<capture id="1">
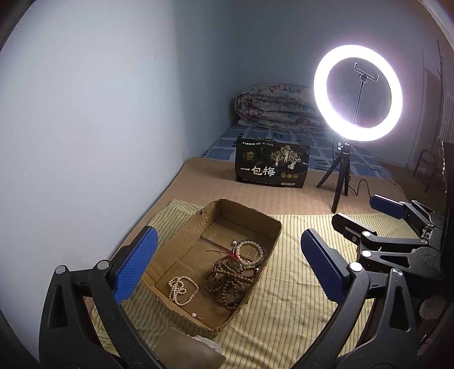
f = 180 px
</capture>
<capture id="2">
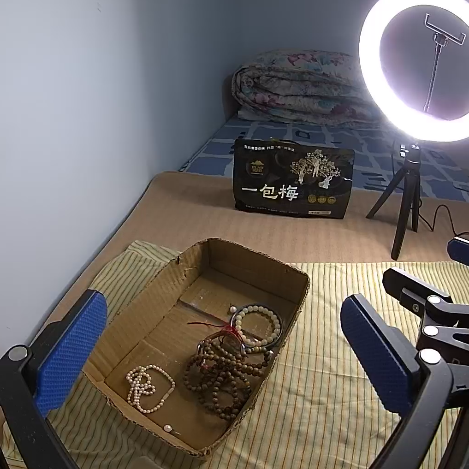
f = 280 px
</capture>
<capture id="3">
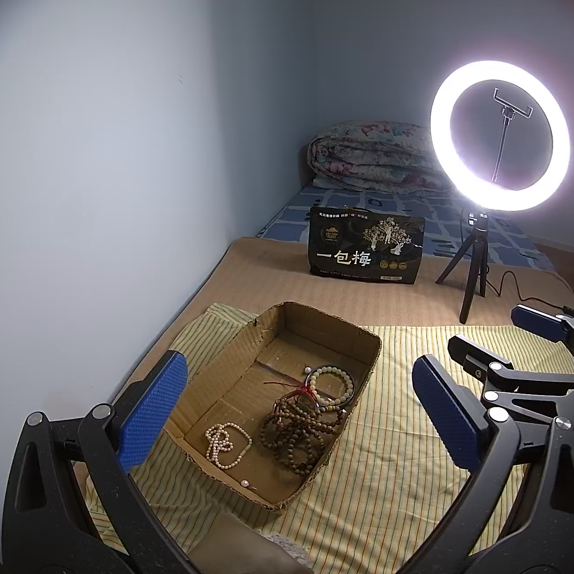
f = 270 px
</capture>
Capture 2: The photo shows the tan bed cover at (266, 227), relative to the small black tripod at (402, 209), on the left.
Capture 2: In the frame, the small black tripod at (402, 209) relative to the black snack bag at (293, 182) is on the right.
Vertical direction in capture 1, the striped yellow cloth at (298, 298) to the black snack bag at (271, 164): up.
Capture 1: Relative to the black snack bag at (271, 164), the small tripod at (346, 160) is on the right in the image.
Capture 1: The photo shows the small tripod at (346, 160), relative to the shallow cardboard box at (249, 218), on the right.
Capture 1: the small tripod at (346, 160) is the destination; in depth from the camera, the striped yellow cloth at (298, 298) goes farther
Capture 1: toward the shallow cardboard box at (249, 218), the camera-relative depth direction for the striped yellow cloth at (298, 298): farther
